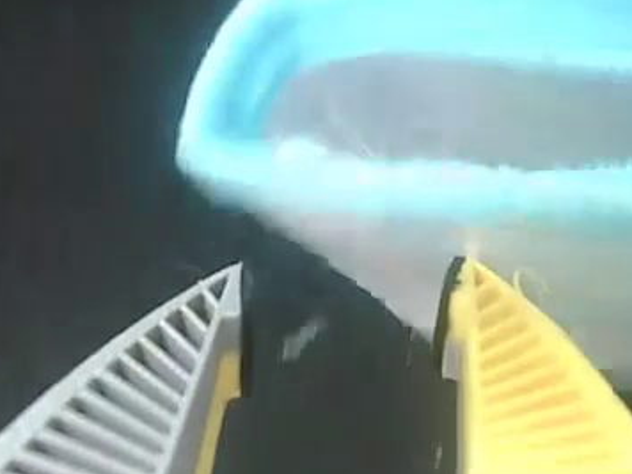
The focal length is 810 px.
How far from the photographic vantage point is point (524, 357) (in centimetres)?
11.5

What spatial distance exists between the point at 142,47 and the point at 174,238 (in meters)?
0.087

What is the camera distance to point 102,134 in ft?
1.106

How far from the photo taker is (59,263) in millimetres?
327

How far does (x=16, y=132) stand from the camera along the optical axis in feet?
1.125

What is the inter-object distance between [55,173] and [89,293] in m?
0.054

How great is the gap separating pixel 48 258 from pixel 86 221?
0.020m

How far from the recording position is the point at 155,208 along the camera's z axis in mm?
326

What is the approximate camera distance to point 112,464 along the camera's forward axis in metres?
0.095

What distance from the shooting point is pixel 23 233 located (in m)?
0.332

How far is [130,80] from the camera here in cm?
34.1

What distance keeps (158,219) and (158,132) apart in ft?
0.122

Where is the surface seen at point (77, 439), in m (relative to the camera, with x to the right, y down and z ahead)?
(-0.028, 0.023, 0.097)

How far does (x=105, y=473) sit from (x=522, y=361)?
0.057 m

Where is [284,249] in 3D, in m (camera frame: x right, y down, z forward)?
(-0.012, 0.005, 0.310)

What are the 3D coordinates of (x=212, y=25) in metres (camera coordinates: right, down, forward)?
(-0.044, -0.090, 0.341)

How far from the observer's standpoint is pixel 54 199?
1.094 feet
